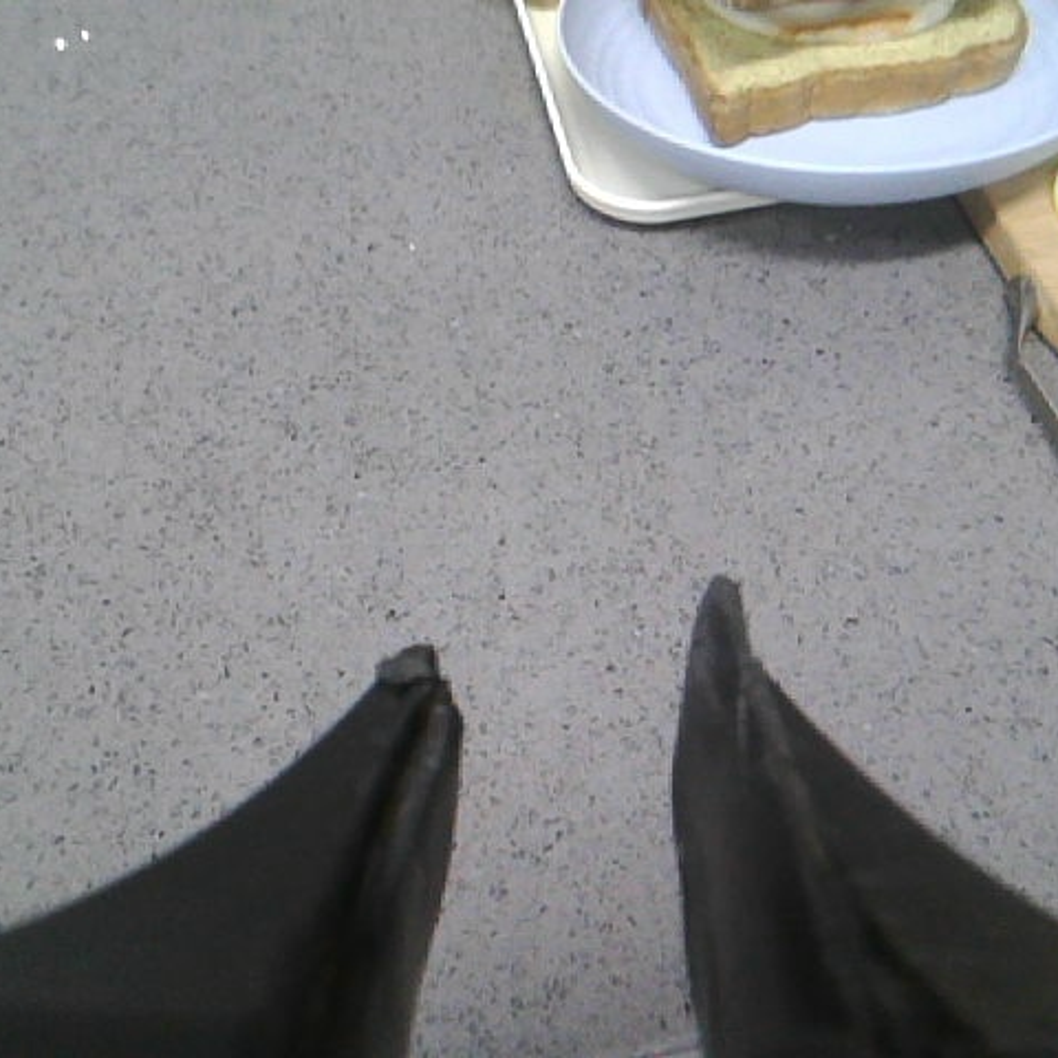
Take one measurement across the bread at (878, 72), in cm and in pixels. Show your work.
Actual size ~ 12.9 cm
Edges: (679, 72), (1010, 72)
Size in the image = 1010 - 679 = 331 px
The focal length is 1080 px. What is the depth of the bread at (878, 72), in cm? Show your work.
Depth = focal length * actual size / size in the image = 1080 * 12.9 / 331 = 42.1 cm
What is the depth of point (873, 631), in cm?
31.7
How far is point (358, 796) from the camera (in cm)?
8.5
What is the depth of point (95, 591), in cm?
33.2
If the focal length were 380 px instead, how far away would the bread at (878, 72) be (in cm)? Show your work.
Depth = focal length * actual size / size in the image = 380 * 12.9 / 331 = 14.8 cm
